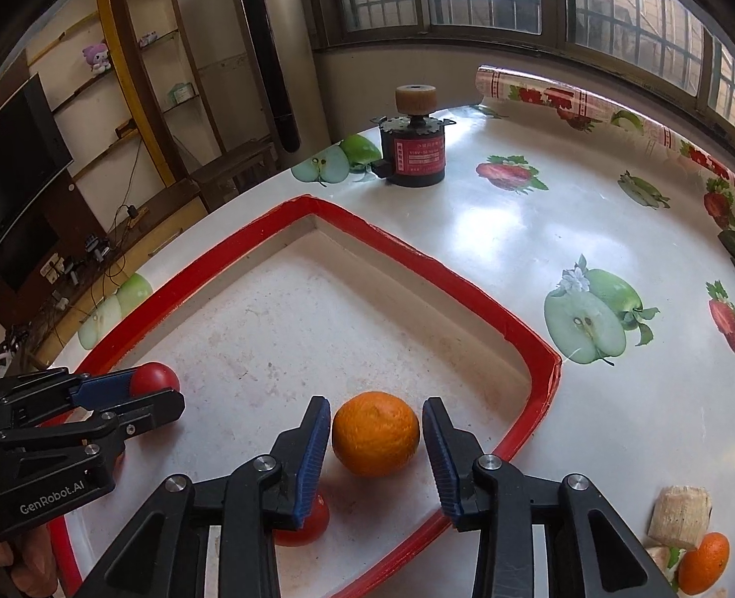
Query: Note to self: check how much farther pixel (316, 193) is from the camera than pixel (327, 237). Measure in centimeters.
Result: 4.5 cm
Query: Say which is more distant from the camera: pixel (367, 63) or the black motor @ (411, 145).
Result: Pixel (367, 63)
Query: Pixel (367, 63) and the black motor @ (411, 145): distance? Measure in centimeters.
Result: 160.9 cm
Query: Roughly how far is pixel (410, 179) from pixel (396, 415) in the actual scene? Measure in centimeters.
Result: 21.7 cm
